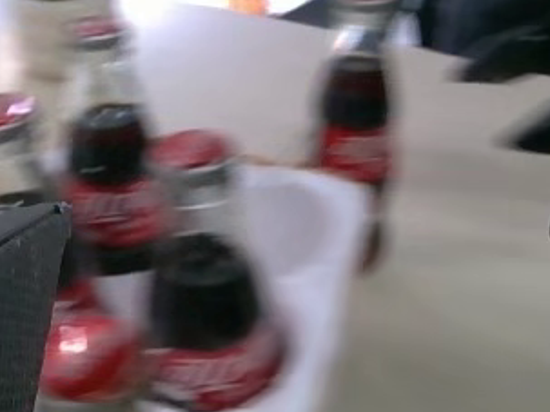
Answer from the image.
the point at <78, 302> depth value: 28 cm
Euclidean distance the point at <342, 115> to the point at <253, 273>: 15 cm
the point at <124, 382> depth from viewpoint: 16 cm
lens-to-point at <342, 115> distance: 39 cm
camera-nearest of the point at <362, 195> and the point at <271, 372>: The point at <271, 372>
